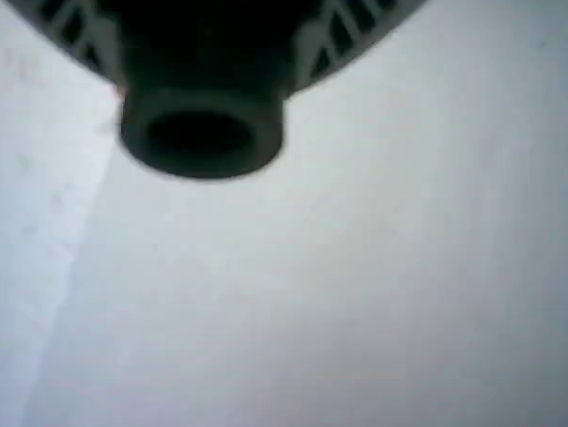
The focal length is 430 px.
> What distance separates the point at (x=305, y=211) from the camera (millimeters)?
About 232 millimeters
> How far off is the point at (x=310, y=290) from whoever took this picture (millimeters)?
About 237 millimeters
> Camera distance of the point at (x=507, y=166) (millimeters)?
About 233 millimeters
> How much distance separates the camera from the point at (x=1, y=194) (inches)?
About 8.9 inches
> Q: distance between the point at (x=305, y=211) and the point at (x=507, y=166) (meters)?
About 0.112 meters
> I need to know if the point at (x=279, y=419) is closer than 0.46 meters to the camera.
Yes
